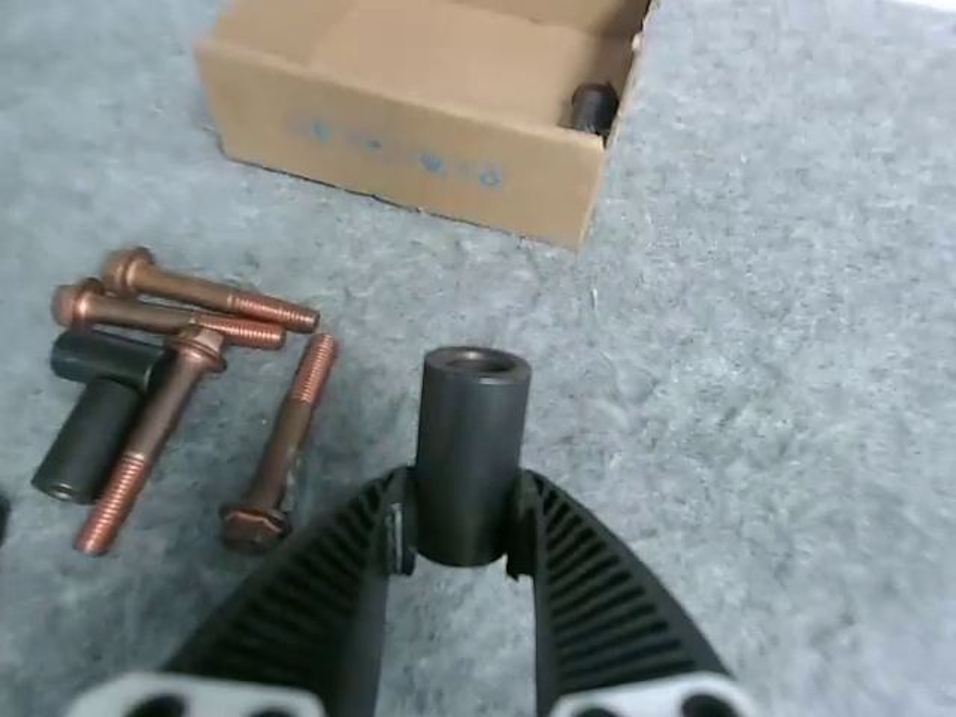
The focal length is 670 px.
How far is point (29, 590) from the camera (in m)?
0.18
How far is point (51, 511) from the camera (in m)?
0.20
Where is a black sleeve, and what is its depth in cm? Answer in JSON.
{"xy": [474, 450], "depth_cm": 11.2}
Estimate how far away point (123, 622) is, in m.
0.18
